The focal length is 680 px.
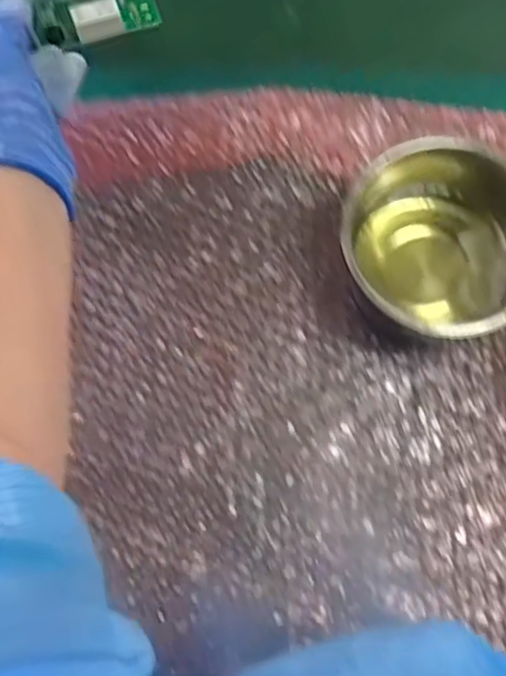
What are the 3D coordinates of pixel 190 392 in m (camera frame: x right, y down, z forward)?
(-0.042, 0.037, 0.458)

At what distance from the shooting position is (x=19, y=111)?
0.363m

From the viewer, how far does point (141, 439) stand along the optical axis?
45.2cm

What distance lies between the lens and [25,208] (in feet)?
1.116

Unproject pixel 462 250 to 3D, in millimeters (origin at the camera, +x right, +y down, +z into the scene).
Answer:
(143, -60, 464)

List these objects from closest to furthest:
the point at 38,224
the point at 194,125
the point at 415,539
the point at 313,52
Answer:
the point at 38,224
the point at 415,539
the point at 194,125
the point at 313,52

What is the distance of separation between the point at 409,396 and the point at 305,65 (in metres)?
0.270

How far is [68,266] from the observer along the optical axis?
1.179ft

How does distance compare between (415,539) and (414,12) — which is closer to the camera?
(415,539)

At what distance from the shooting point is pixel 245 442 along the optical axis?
0.450 meters

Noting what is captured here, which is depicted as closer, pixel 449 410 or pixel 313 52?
pixel 449 410

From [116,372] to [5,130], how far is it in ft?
0.559

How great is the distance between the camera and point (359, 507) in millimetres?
436

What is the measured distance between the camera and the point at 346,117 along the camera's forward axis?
0.481m

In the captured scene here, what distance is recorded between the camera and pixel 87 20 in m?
0.443

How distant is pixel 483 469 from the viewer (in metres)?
0.443

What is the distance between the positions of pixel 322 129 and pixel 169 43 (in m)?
0.151

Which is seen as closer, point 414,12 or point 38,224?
point 38,224

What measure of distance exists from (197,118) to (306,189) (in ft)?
0.296

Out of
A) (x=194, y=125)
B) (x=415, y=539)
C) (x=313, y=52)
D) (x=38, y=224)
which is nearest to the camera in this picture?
(x=38, y=224)

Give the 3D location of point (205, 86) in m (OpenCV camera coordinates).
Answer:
(-0.037, -0.195, 0.540)

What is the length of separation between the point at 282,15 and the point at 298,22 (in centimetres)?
1.3

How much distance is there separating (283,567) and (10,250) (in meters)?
0.251
